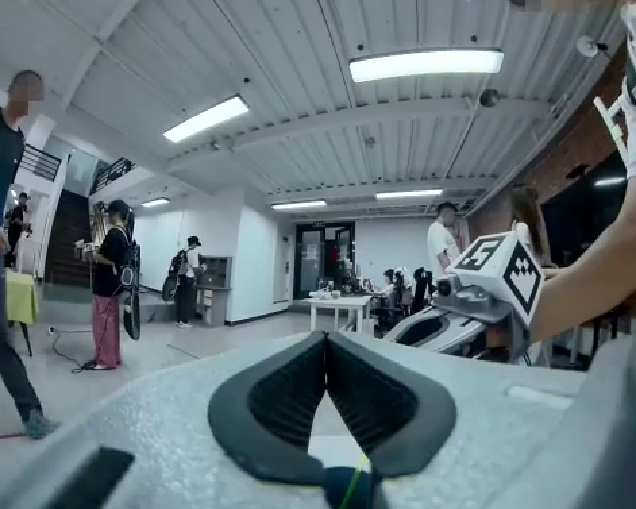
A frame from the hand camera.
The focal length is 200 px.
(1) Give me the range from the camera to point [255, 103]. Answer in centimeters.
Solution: About 196.8 cm.
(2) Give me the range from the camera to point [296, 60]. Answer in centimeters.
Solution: About 142.1 cm.
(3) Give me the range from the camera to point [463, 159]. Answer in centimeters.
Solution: About 283.0 cm.
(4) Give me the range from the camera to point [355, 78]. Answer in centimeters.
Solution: About 127.3 cm.
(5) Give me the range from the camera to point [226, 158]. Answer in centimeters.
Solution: About 310.5 cm.
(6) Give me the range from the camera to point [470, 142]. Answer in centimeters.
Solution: About 237.6 cm.
